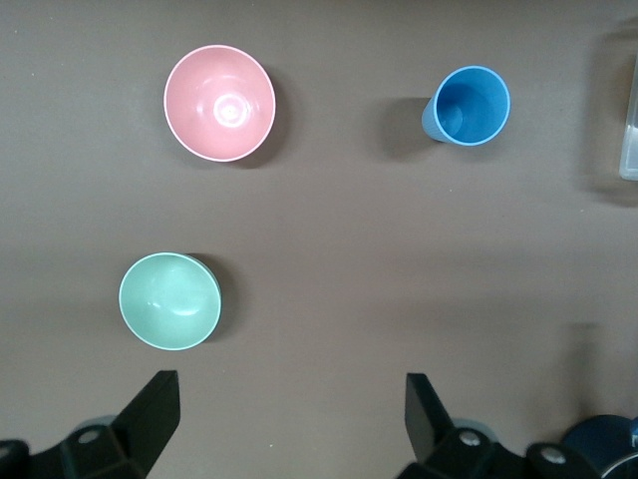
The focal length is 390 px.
point <450, 395> camera distance - 58.6 cm
depth of point <21, 392> - 58.9 cm
farther item, point <434, 124> vs point <368, 421> - point <368, 421>
point <289, 422> depth value - 59.5 cm
farther from viewpoint point <454, 88> vs point <276, 267> - point <276, 267>
